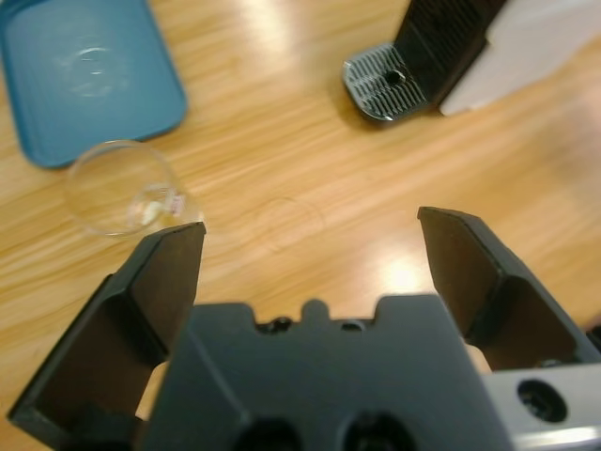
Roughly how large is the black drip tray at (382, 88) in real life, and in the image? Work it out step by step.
Physical size: about 8.3 cm
Edge pixels: (362, 52), (400, 117)
Size in the image = sqrt((400 - 362)^2 + (117 - 52)^2) = 75 px
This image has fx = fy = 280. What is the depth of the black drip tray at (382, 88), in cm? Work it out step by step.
Depth = focal length * physical size / size in the image = 280 * 8.3 / 75 = 31.0 cm
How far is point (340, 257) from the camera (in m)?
0.290
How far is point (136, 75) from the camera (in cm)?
30.2
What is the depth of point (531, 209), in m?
0.318
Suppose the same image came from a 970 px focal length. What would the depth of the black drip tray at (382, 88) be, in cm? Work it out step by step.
Depth = focal length * physical size / size in the image = 970 * 8.3 / 75 = 107.3 cm
